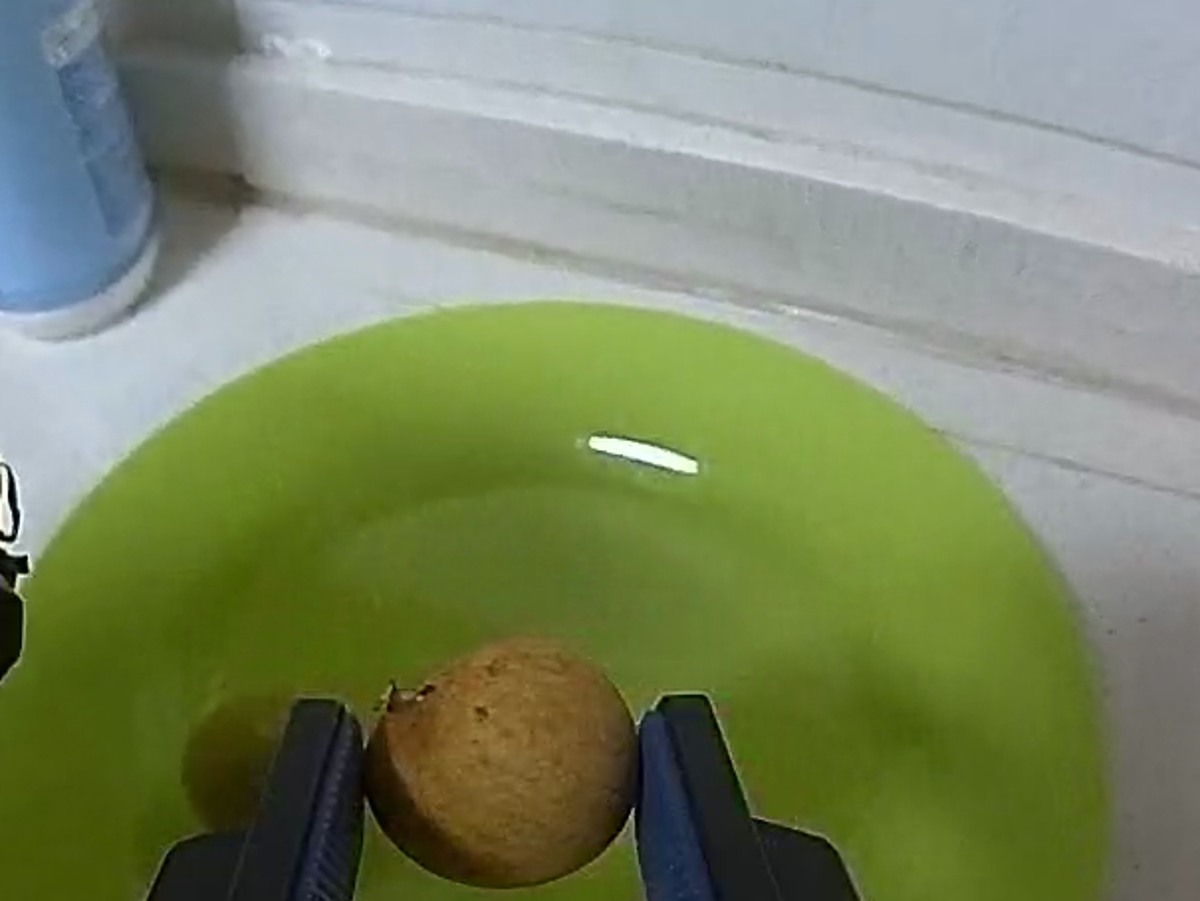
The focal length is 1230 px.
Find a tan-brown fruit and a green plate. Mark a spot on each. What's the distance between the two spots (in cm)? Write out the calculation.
Tan-brown fruit: pixel (496, 761), depth ≈ 11.2 cm
Green plate: pixel (661, 493), depth ≈ 26.9 cm
Difference in the image plane ≈ 3.9 cm
Depth difference = 26.9 - 11.2 = 15.7 cm
Distance = sqrt(difference in the image plane^2 + depth difference^2) = sqrt(3.9^2 + 15.7^2) = 16.2 cm
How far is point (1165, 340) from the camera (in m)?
0.27
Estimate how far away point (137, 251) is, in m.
0.33
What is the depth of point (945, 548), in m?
0.24
